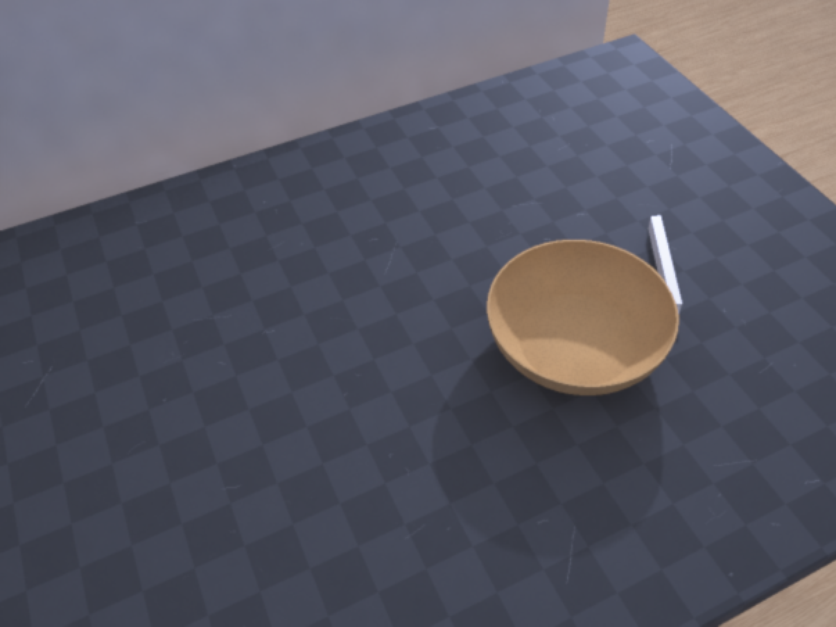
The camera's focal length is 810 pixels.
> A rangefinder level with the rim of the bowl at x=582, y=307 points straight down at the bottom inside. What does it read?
5 centimeters
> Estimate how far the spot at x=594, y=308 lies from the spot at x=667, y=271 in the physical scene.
9 centimeters
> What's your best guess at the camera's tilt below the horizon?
51°
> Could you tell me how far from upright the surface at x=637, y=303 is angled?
43°
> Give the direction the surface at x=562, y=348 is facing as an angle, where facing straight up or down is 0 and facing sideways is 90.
0°
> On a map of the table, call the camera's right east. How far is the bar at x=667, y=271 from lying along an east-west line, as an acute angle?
89°
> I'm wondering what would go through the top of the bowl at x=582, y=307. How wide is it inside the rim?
17 centimeters
